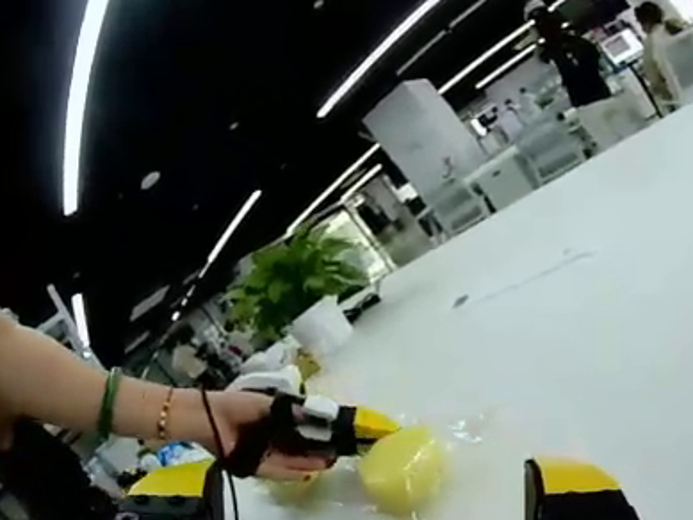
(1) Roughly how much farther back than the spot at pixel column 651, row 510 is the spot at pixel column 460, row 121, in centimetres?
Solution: Approx. 543 cm.
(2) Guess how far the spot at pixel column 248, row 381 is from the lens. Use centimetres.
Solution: Approx. 39 cm.
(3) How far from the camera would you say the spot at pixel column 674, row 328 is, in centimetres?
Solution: Approx. 21 cm.
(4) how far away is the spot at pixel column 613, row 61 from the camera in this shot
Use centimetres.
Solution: Approx. 224 cm.
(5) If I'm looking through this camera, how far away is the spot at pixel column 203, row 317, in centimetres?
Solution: Approx. 576 cm.
